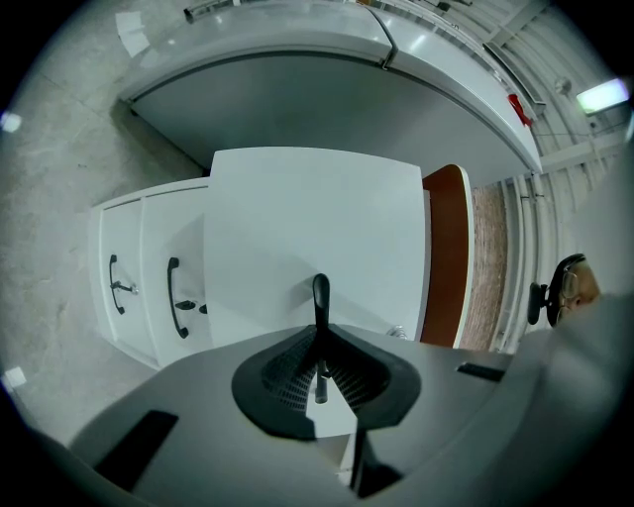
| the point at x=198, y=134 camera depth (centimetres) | 34.9 |
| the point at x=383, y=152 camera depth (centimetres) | 49.4 |
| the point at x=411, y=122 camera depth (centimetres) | 31.1 |
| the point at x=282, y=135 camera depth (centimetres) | 42.4 |
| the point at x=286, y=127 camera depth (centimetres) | 38.8 |
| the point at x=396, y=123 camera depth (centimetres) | 33.1 |
